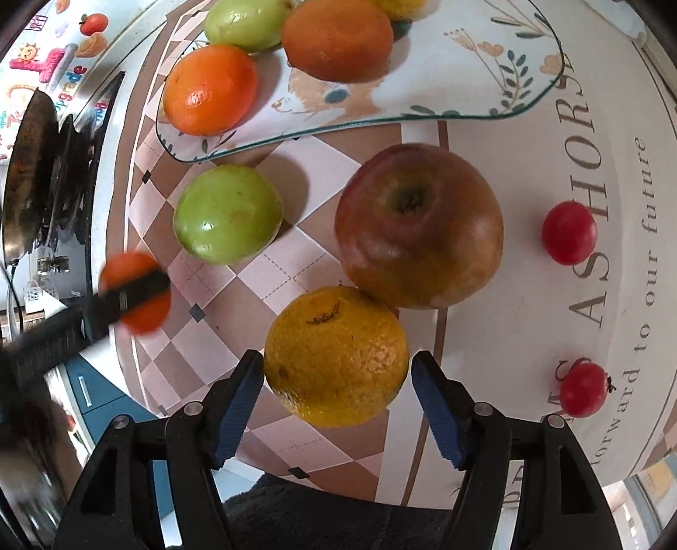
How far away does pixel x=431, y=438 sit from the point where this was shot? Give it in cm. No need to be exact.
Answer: Roughly 13 cm
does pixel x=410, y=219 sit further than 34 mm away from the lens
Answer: Yep
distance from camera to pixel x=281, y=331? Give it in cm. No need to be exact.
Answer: Roughly 10 cm
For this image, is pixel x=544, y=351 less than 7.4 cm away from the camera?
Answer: Nope
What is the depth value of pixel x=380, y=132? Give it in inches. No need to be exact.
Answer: Roughly 5 in
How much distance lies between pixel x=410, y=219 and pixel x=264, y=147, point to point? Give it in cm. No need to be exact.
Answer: Roughly 12 cm
